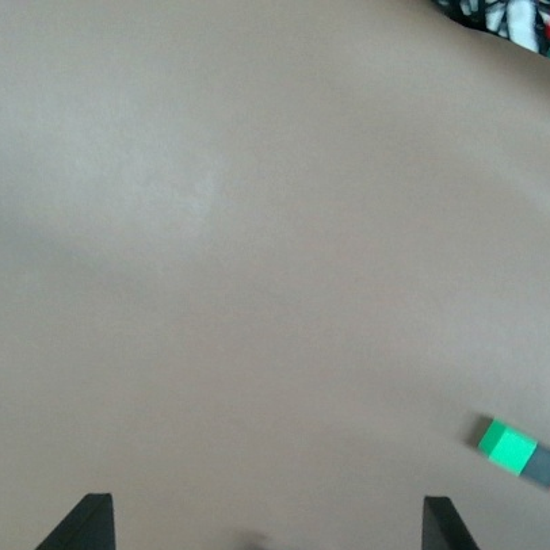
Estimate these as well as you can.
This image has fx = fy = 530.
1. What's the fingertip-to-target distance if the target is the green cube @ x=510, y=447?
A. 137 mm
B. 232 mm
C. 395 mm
C. 395 mm
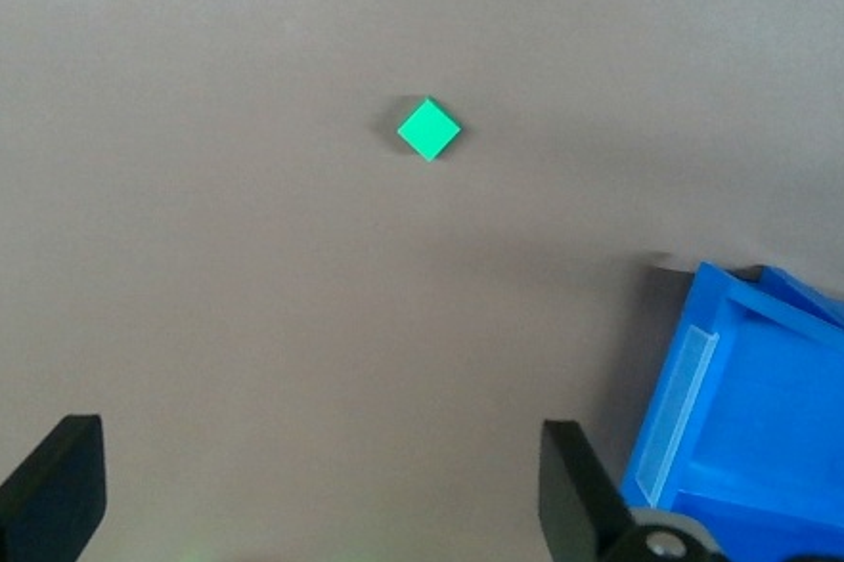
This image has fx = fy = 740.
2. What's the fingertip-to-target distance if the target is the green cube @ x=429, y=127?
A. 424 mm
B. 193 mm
A. 424 mm
